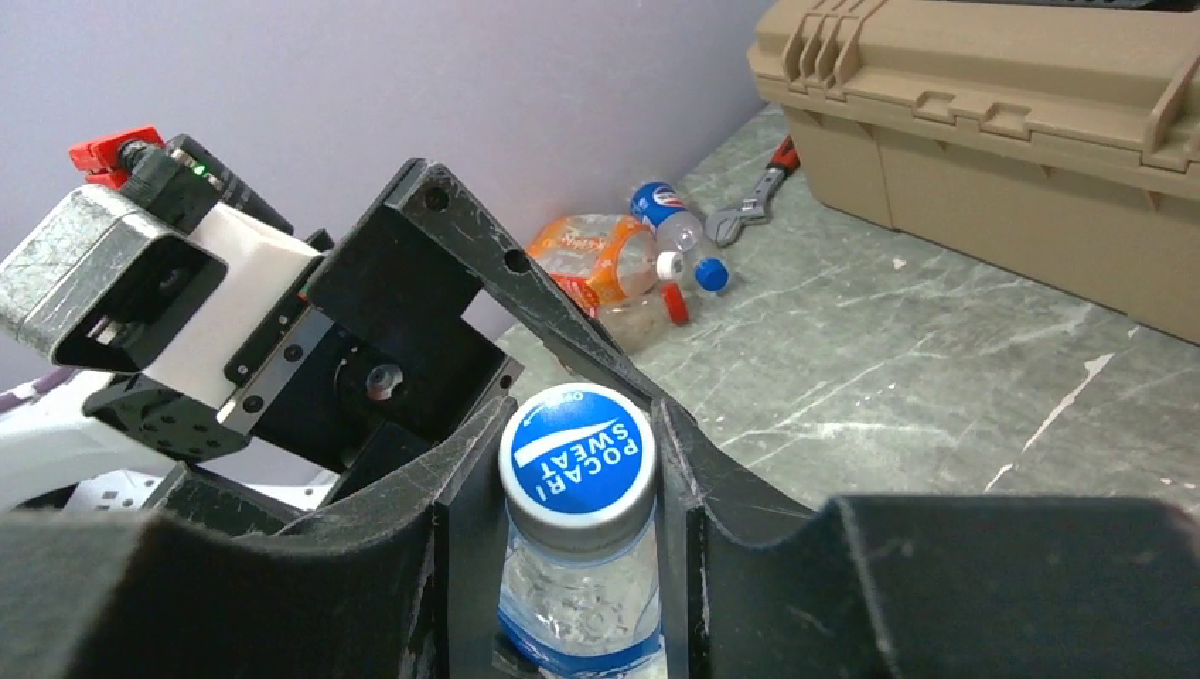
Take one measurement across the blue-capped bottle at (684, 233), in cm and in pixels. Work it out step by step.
True size: about 5.1 cm
Endpoints: (665, 250), (699, 220)
Size in the image = sqrt((699 - 665)^2 + (250 - 220)^2) = 45 px
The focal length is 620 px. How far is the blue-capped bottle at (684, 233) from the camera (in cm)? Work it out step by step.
Depth = focal length * true size / size in the image = 620 * 5.1 / 45 = 70.3 cm
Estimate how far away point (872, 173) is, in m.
0.543
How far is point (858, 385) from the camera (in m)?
0.509
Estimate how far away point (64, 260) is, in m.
0.150
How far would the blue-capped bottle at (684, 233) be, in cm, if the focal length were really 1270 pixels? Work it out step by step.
Depth = focal length * true size / size in the image = 1270 * 5.1 / 45 = 143.9 cm
